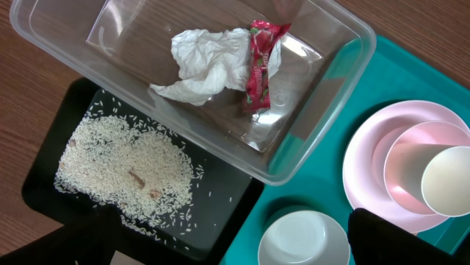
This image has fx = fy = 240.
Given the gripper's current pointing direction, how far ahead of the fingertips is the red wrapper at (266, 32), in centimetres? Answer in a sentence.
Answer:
The approach depth from the fingertips to the red wrapper at (266, 32) is about 25.0 cm.
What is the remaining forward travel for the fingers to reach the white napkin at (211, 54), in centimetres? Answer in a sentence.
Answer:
Along where the gripper points, the separation between its tips and the white napkin at (211, 54) is 22.8 cm.
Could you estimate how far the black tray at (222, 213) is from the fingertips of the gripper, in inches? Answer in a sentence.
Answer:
The black tray at (222, 213) sits 10.5 in from the gripper's fingertips.
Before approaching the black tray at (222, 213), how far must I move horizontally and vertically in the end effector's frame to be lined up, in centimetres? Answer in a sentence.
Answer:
Aligning the claw with the black tray at (222, 213) in the end effector's frame takes 1.9 cm to the left and 18.6 cm down.
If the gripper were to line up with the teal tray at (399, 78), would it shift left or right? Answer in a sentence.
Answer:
With respect to the fingers, the teal tray at (399, 78) is located on the right.
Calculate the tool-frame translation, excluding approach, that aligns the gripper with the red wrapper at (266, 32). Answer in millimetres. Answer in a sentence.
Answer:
To line the gripper up with the red wrapper at (266, 32) in its own frame, it should move 38 mm to the right and 55 mm up.
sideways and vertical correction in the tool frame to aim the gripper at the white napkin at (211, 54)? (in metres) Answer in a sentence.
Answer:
To center the white napkin at (211, 54) on the tool axis, the gripper moves 0.030 m to the left and 0.031 m up.
